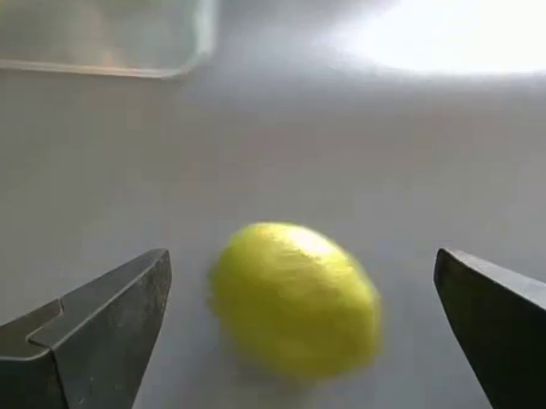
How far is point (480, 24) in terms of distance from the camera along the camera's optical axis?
0.756ft

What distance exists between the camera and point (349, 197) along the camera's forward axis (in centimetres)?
18.2

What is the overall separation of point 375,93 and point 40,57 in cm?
17.9

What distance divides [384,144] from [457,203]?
4.4cm

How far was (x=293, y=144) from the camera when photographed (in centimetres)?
19.3

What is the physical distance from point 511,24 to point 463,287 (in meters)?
0.21

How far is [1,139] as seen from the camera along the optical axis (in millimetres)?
190

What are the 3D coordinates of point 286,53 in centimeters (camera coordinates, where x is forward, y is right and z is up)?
(21.7, 0.8, 8.3)

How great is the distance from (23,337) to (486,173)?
195 millimetres

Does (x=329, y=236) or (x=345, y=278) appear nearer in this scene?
(x=345, y=278)

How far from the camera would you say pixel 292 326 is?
0.12 m

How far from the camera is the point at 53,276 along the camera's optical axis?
0.16 meters

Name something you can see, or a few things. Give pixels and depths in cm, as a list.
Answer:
- small round yellow-green lime (296, 299): 12.4 cm

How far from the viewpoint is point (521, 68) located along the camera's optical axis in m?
0.22

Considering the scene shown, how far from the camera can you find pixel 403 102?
205 millimetres

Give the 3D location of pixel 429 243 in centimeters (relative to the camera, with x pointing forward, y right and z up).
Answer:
(17.4, 7.0, -1.8)

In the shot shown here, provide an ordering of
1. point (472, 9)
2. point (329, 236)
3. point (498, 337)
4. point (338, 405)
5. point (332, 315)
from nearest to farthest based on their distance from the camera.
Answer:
point (498, 337)
point (332, 315)
point (338, 405)
point (329, 236)
point (472, 9)

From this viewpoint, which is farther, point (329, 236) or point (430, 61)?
point (430, 61)
